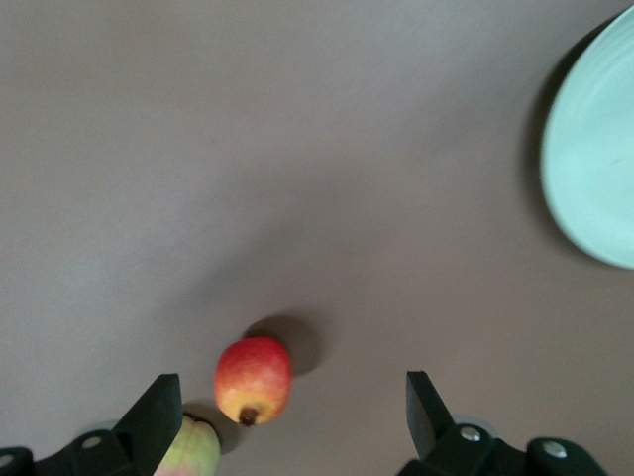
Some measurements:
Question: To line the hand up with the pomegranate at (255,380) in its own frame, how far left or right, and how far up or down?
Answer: Left 1.9in, down 3.7in.

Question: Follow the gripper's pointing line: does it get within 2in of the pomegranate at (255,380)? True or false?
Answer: False.

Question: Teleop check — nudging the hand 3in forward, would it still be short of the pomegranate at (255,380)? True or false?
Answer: True.

